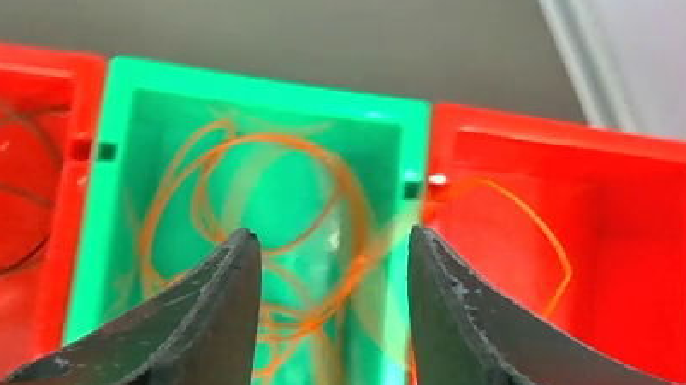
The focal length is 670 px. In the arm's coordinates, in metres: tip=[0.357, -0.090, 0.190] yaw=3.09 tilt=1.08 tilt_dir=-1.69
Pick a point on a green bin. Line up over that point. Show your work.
Green bin: at (146, 129)
Spot straight below the gripper: (292, 265)
Offset right in the image ≈ -0.062 m
Offset up in the image ≈ 0.052 m
Image right, in the arm's axes = (cos(yaw), sin(yaw)) = (cos(3.09), sin(3.09)) = (-0.999, 0.052)
Image up, in the arm's axes = (-sin(yaw), cos(yaw)) = (-0.052, -0.999)
Move = offset right · image right + offset up · image up = -0.062 · (-0.999, 0.052) + 0.052 · (-0.052, -0.999) = (0.059, -0.055) m
Goal = tip + move = (0.357, -0.090) + (0.059, -0.055) = (0.416, -0.145) m
Distance to move = √(0.059² + (-0.055)²) = 0.081 m
Lined up to begin with (within 0.02 m)? 0.081 ≥ 0.02, so no
